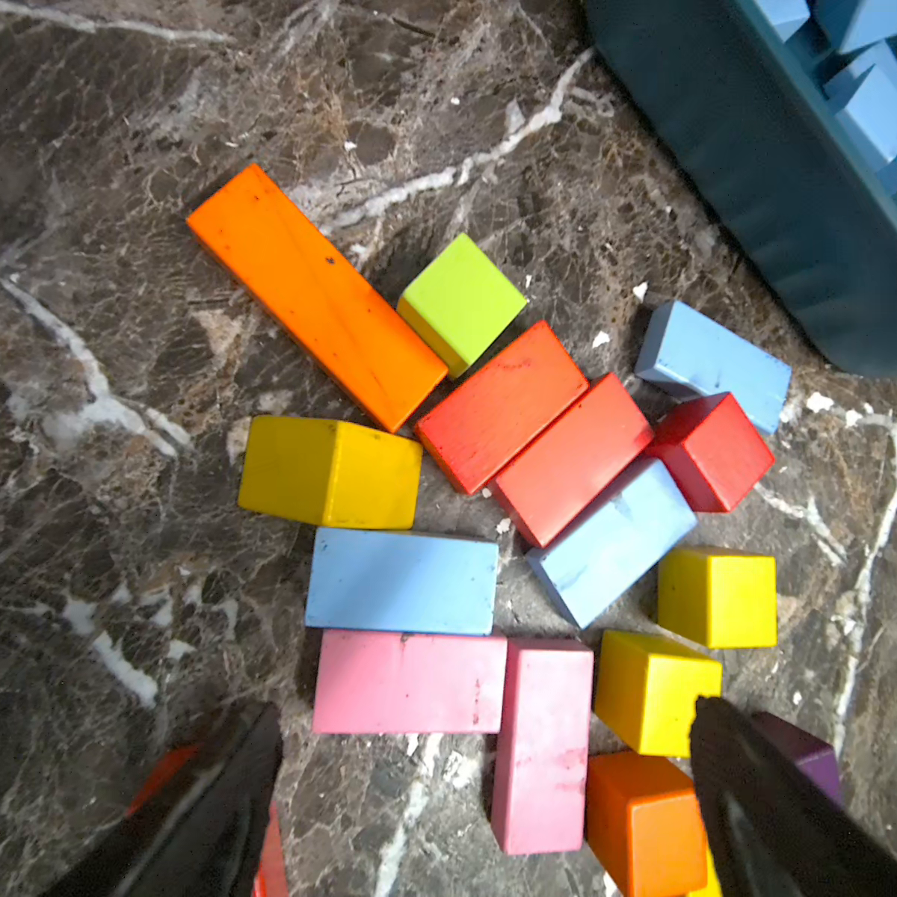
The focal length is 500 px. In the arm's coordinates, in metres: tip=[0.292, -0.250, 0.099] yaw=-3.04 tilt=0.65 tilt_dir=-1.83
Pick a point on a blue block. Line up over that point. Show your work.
Blue block: pixel (387, 581)
Spot straight below the gripper: (422, 634)
Offset right in the picture ~ -0.011 m
Offset up in the picture ~ 0.016 m
Picture right, in the arm's axes = (cos(yaw), sin(yaw)) = (cos(-3.04), sin(-3.04)) = (-0.995, -0.101)
Picture up, in the arm's axes = (-sin(yaw), cos(yaw)) = (0.101, -0.995)
Move = offset right * picture right + offset up * picture up = -0.011 * (-0.995, -0.101) + 0.016 * (0.101, -0.995) = (0.013, -0.015) m
New position = tip + move = (0.292, -0.250) + (0.013, -0.015) = (0.305, -0.265) m
Length of the move = sqrt(0.013**2 + (-0.015)**2) = 0.01985 m
Lined up before moving (within 0.02 m)? 0.01985 < 0.02, so yes
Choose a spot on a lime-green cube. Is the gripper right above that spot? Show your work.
Lime-green cube: pixel (462, 300)
Spot straight below the gripper: (422, 634)
Offset right in the picture ~ 0.009 m
Offset up in the picture ~ 0.098 m
Picture right, in the arm's axes = (cos(yaw), sin(yaw)) = (cos(-3.04), sin(-3.04)) = (-0.995, -0.101)
Picture up, in the arm's axes = (-sin(yaw), cos(yaw)) = (0.101, -0.995)
Move = offset right * picture right + offset up * picture up = 0.009 * (-0.995, -0.101) + 0.098 * (0.101, -0.995) = (0.001, -0.098) m
New position = tip + move = (0.292, -0.250) + (0.001, -0.098) = (0.293, -0.348) m
Length of the move = sqrt(0.001**2 + (-0.098)**2) = 0.098 m
Lined up (within 0.02 m)? 0.098 >= 0.02, so no
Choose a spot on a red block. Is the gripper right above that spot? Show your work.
Red block: pixel (552, 481)
Spot straight below the gripper: (422, 634)
Offset right in the picture ~ 0.045 m
Offset up in the picture ~ 0.046 m
Picture right, in the arm's axes = (cos(yaw), sin(yaw)) = (cos(-3.04), sin(-3.04)) = (-0.995, -0.101)
Picture up, in the arm's axes = (-sin(yaw), cos(yaw)) = (0.101, -0.995)
Move = offset right * picture right + offset up * picture up = 0.045 * (-0.995, -0.101) + 0.046 * (0.101, -0.995) = (-0.040, -0.050) m
New position = tip + move = (0.292, -0.250) + (-0.040, -0.050) = (0.252, -0.300) m
Length of the move = sqrt((-0.040)**2 + (-0.050)**2) = 0.064 m
Lined up (within 0.02 m)? 0.064 >= 0.02, so no
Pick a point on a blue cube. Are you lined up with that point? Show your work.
Blue cube: pixel (696, 359)
Spot straight below the gripper: (422, 634)
Offset right in the picture ~ 0.106 m
Offset up in the picture ~ 0.090 m
Picture right, in the arm's axes = (cos(yaw), sin(yaw)) = (cos(-3.04), sin(-3.04)) = (-0.995, -0.101)
Picture up, in the arm's axes = (-sin(yaw), cos(yaw)) = (0.101, -0.995)
Move = offset right * picture right + offset up * picture up = 0.106 * (-0.995, -0.101) + 0.090 * (0.101, -0.995) = (-0.096, -0.100) m
New position = tip + move = (0.292, -0.250) + (-0.096, -0.100) = (0.196, -0.350) m
Length of the move = sqrt((-0.096)**2 + (-0.100)**2) = 0.139 m
Lined up (within 0.02 m)? 0.139 >= 0.02, so no
